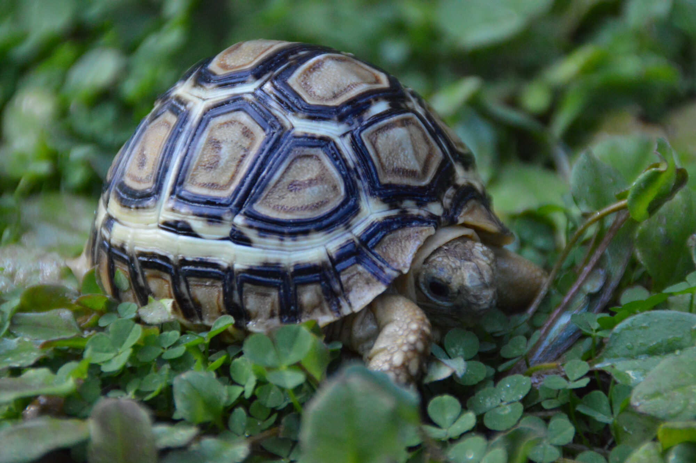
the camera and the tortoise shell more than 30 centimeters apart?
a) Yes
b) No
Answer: b
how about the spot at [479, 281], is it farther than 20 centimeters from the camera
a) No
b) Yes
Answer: a
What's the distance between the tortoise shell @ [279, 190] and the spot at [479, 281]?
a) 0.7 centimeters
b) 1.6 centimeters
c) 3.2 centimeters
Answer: c
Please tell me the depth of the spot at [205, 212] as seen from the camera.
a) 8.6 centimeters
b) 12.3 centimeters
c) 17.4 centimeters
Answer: b
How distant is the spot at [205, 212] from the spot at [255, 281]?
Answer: 1.3 centimeters.
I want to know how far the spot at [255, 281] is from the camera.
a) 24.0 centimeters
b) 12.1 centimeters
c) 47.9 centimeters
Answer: b
